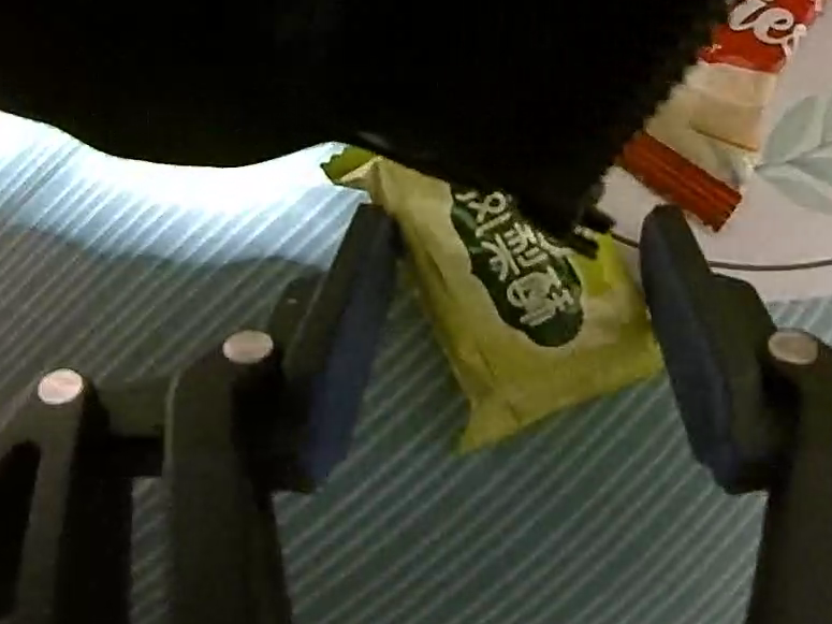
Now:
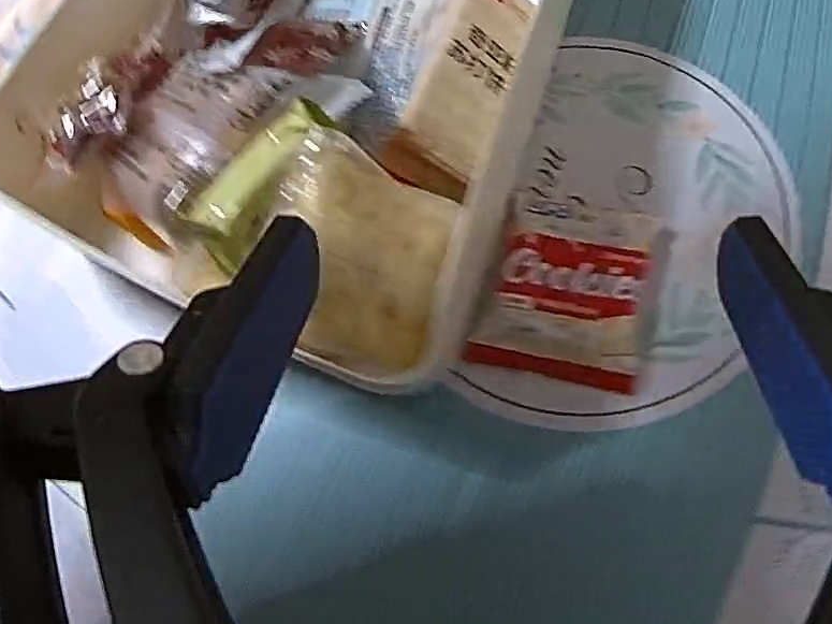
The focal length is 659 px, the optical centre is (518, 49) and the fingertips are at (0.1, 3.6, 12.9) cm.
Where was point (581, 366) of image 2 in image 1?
[670, 154]
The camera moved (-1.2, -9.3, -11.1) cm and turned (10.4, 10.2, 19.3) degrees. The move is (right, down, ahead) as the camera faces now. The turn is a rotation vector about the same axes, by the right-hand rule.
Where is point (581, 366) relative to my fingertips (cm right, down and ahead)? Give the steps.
In image 1: (670, 154)
Lens distortion: too large to triangulate
Estimated depth ~ 24.3 cm
Right of the camera ~ 2.5 cm
Down from the camera ~ 12.8 cm
Offset = (right, down, depth) - fingertips = (2.5, 12.8, 24.3) - (0.1, 3.6, 12.9) = (2.4, 9.2, 11.4) cm
If I closed now, would that point be between the fingertips? no
